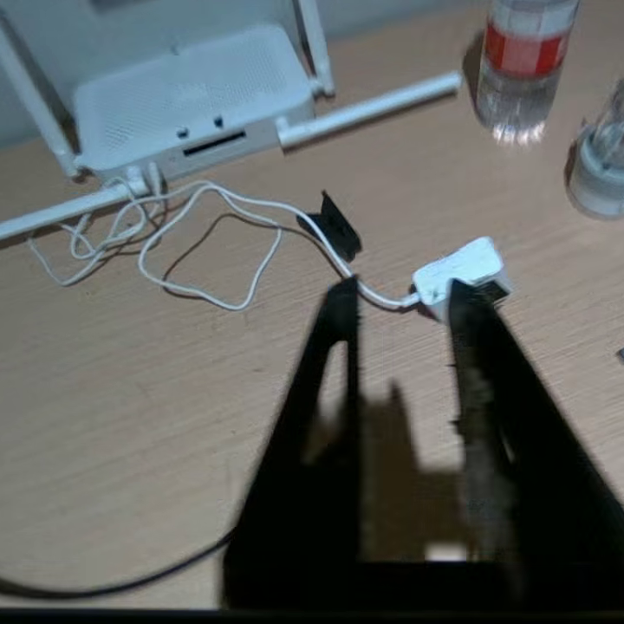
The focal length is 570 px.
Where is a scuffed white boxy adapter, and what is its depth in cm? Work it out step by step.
Pixel: (472, 265)
Edge pixels: (421, 303), (502, 262)
Size in pixels = sqrt((502 - 421)**2 + (303 - 262)**2) = 91 px
Real size ~ 6.2 cm
Depth = focal length * real size / size in pixels = 570 * 6.2 / 91 = 38.8 cm
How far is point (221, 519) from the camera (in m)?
0.37
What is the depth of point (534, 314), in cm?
41.6
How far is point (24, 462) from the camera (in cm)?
40.5
